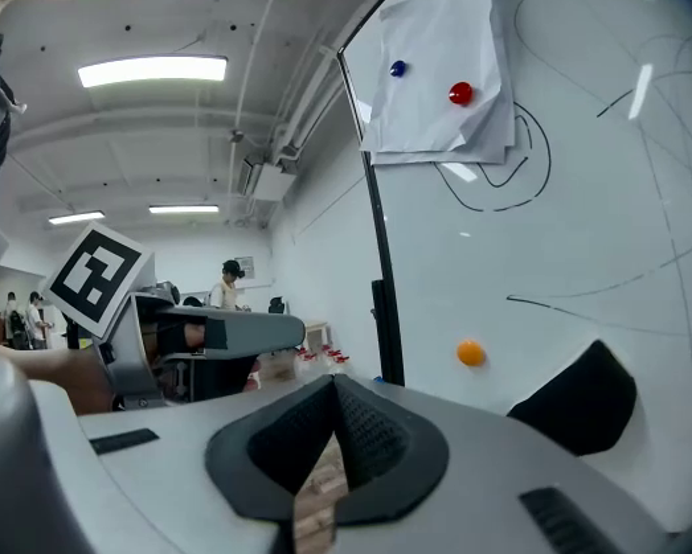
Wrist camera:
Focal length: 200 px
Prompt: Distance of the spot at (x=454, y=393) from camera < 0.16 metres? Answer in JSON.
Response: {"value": false}

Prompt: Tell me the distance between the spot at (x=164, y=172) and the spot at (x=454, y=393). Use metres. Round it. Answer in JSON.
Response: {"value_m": 4.3}

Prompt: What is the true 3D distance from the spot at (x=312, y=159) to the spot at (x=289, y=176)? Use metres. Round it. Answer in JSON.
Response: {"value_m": 0.4}

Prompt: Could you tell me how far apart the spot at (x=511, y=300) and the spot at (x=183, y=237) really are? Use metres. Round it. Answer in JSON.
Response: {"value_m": 5.1}

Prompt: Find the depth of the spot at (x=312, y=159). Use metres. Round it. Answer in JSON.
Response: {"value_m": 2.6}

